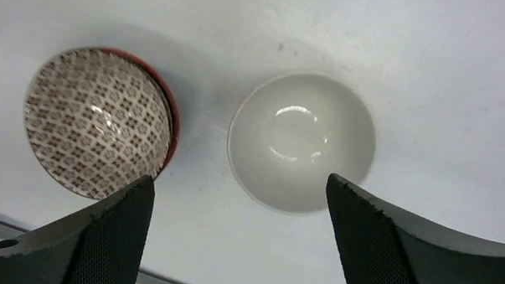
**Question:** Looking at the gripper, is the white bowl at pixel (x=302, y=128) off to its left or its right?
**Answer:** right

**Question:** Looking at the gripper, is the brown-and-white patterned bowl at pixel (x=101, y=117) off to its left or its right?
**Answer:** left

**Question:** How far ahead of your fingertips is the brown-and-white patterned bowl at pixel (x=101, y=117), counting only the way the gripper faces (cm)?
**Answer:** 8.4

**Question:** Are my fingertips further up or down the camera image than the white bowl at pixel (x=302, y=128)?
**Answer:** down

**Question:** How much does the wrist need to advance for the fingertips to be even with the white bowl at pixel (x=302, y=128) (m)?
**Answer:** 0.122

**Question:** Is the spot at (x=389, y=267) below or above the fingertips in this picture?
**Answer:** below

